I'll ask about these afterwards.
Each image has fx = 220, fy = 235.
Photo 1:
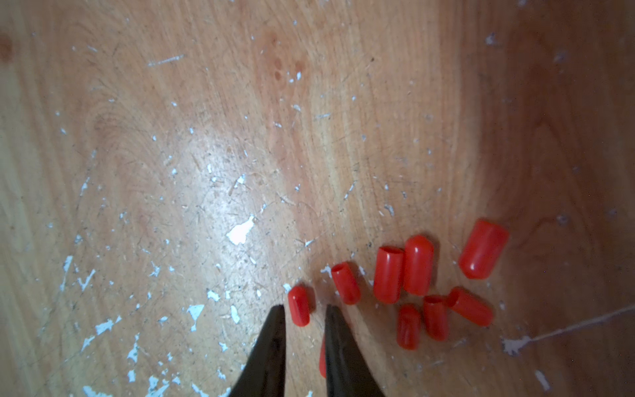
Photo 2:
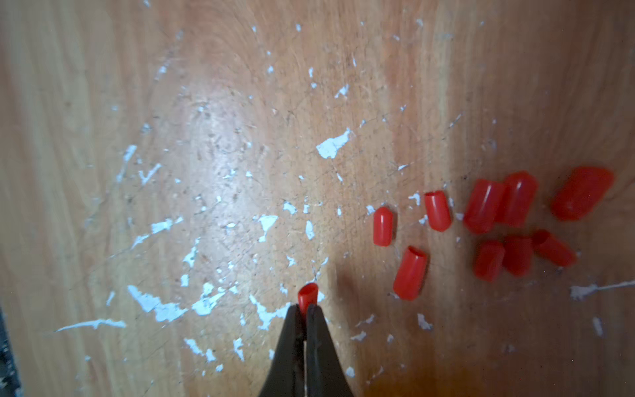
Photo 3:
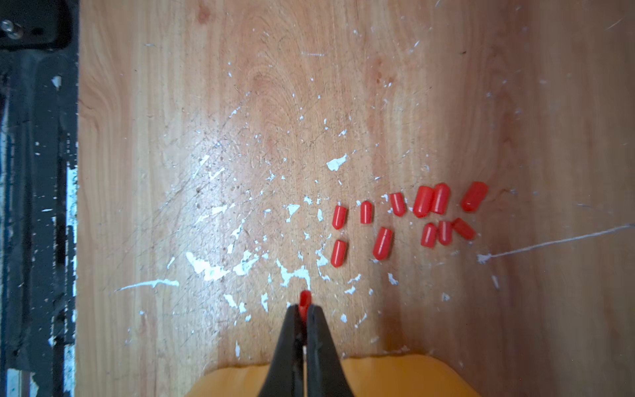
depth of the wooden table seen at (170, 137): 19.9 centimeters
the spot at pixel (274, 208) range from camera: 19.3 centimeters
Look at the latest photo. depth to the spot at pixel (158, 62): 20.3 centimeters
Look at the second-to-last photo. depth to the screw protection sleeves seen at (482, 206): 10.5 centimeters
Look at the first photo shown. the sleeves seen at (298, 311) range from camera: 11.1 centimeters
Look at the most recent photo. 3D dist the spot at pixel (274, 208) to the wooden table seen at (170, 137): 11.0 centimeters
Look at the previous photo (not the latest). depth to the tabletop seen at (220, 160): 12.4 centimeters
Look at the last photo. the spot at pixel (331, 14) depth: 20.4 centimeters
